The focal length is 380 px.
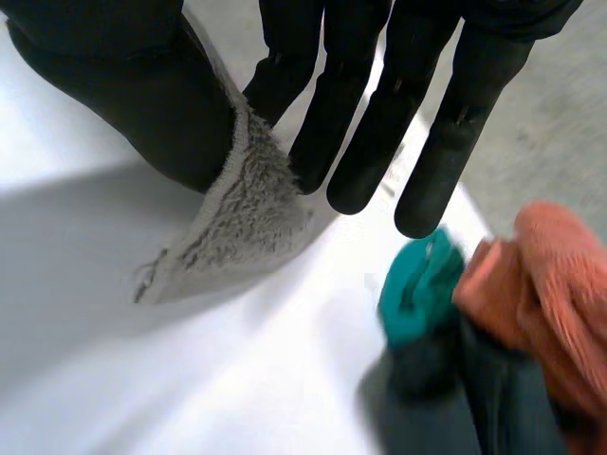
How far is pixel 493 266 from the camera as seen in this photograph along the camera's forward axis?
251mm

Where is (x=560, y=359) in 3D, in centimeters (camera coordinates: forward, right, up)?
(19.4, 13.6, -7.1)

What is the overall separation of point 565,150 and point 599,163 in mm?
44

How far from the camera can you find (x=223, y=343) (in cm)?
21.2

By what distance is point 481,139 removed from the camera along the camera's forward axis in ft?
1.860

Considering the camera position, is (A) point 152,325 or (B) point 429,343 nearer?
(A) point 152,325

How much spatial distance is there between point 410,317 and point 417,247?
102mm

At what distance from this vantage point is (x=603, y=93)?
1.558 ft

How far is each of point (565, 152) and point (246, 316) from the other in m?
0.521

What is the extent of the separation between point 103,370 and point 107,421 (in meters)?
0.022

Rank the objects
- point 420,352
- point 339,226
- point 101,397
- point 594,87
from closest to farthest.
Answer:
point 101,397
point 420,352
point 339,226
point 594,87

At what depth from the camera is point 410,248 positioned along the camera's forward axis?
35.4 cm

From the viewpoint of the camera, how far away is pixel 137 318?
0.189 m

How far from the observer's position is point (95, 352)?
17.4 cm

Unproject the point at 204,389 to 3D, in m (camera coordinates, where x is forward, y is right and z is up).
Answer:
(0.197, -0.051, -0.088)

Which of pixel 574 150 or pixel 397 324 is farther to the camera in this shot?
pixel 574 150

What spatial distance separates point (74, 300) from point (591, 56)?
2.008 ft

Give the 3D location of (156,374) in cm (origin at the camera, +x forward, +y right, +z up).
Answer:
(18.6, -7.2, -7.5)

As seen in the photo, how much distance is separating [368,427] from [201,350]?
0.422ft

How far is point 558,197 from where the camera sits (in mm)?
540

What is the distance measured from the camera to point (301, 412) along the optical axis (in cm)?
22.6

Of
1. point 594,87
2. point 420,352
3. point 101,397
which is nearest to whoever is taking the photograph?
point 101,397

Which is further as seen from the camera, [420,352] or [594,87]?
[594,87]
